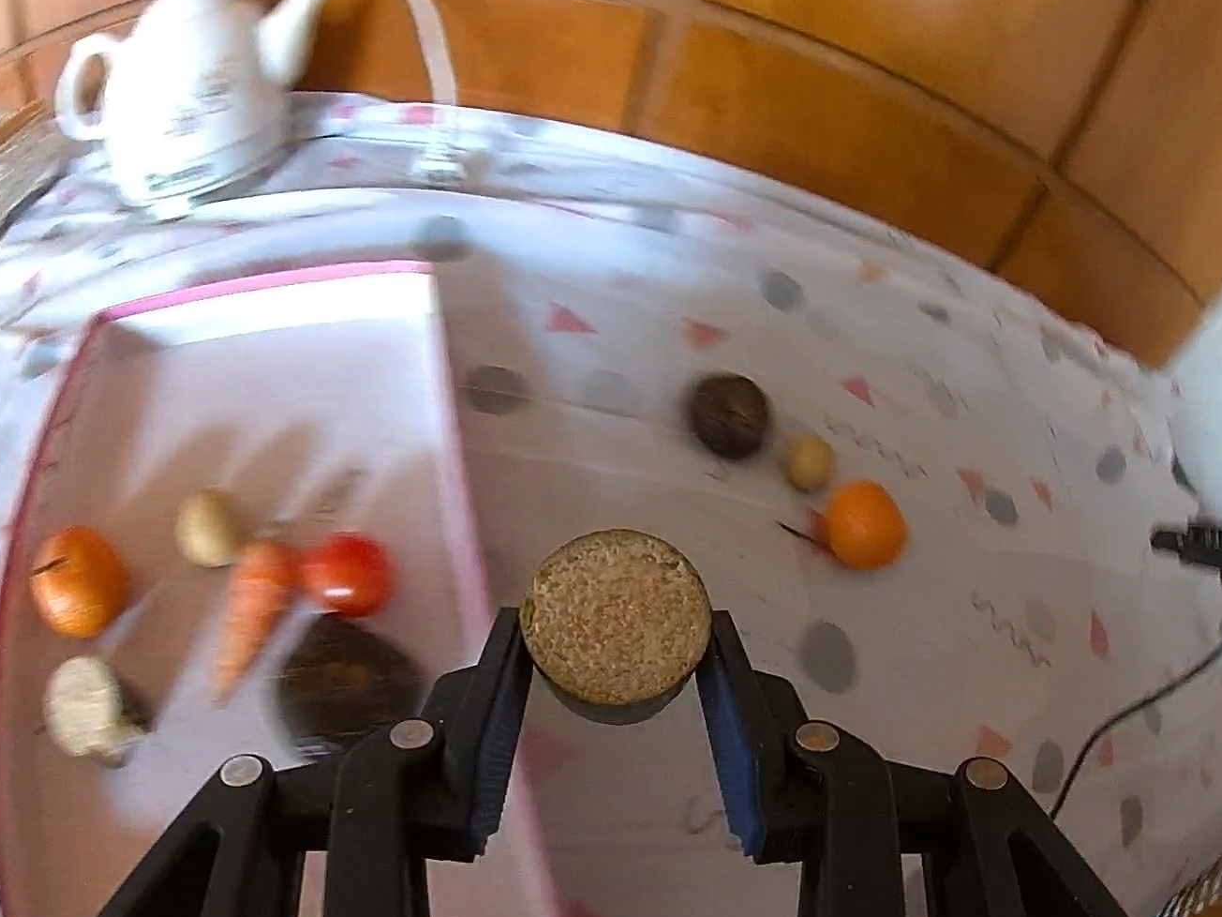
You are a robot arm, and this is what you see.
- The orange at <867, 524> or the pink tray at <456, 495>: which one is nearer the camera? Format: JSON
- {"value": "pink tray"}
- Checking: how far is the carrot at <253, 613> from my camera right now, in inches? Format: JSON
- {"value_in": 6.2}
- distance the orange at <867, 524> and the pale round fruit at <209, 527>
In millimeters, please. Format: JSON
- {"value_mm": 255}
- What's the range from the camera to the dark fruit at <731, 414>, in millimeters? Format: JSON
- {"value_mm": 257}
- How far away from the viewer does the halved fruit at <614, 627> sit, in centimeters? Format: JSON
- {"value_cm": 10.3}
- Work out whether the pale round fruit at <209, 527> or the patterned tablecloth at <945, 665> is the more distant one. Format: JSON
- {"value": "patterned tablecloth"}
